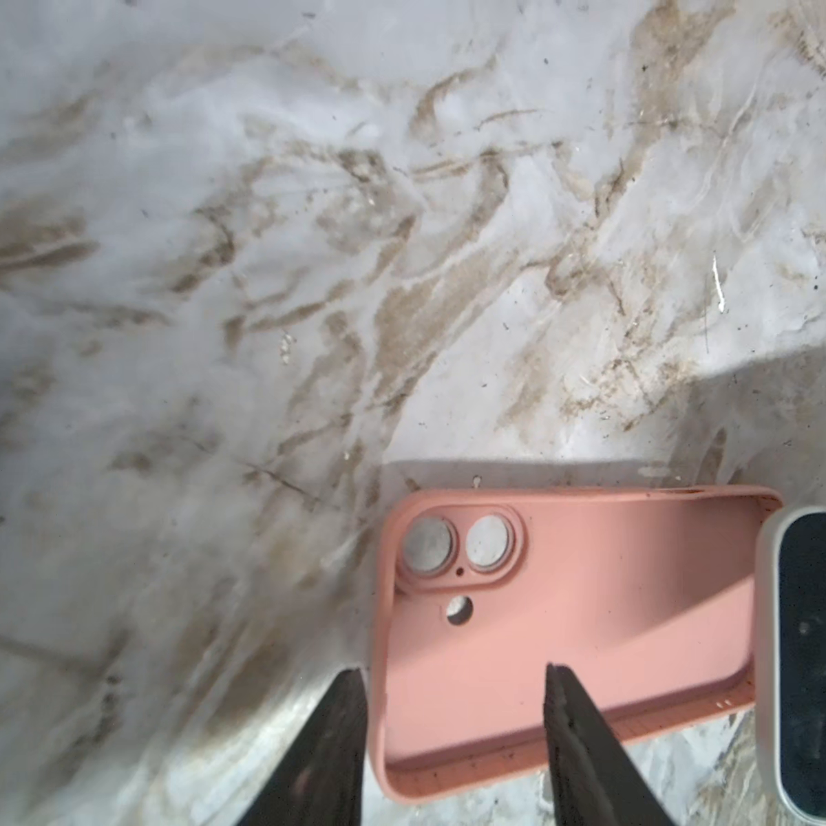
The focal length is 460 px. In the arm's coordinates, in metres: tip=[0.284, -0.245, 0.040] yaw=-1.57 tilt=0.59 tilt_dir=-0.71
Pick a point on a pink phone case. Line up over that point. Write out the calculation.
Pink phone case: at (617, 592)
Going straight down, the gripper lands at: (406, 637)
Offset right in the picture ≈ 0.070 m
Offset up in the picture ≈ 0.001 m
Picture right, in the arm's axes = (cos(yaw), sin(yaw)) = (cos(-1.57), sin(-1.57)) = (0.001, -1.000)
Picture up, in the arm's axes = (-sin(yaw), cos(yaw)) = (1.000, 0.001)
Move = offset right × picture right + offset up × picture up = 0.070 × (0.001, -1.000) + 0.001 × (1.000, 0.001) = (0.001, -0.070) m
Goal = tip + move = (0.284, -0.245) + (0.001, -0.070) = (0.285, -0.315) m
Length of the move = √(0.001² + (-0.070)²) = 0.070 m
Lined up already (within 0.02 m)? 0.070 ≥ 0.02, so no
